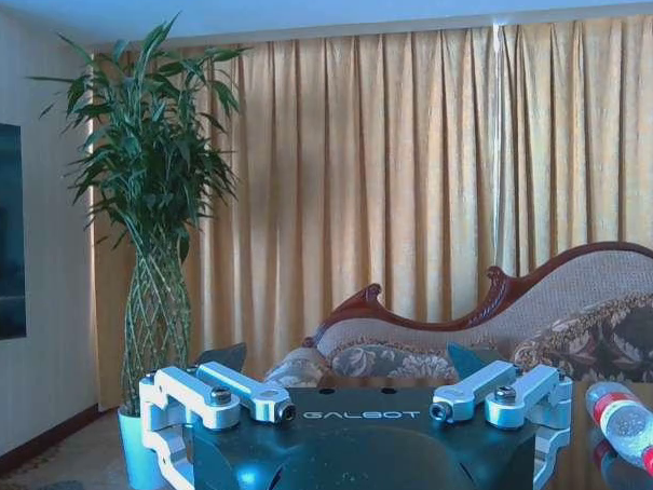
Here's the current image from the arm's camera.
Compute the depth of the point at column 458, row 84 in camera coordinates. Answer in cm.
251.0 centimeters
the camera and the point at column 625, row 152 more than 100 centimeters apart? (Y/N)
Y
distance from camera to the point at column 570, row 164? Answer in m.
2.468 meters
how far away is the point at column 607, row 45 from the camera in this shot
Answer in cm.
245.9 centimeters
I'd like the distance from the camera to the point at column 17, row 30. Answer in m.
2.210 meters
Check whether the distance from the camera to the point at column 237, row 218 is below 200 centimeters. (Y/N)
N
